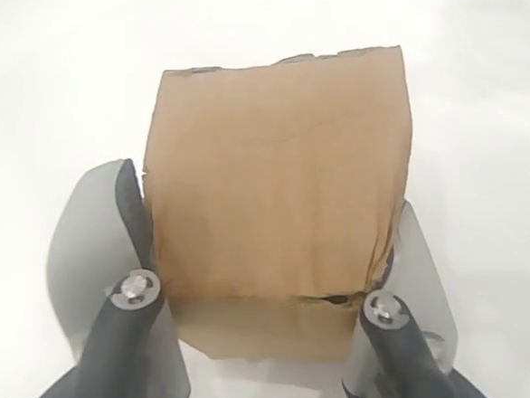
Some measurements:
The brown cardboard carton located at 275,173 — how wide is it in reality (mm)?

68 mm

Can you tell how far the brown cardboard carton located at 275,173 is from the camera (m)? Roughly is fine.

0.12 m

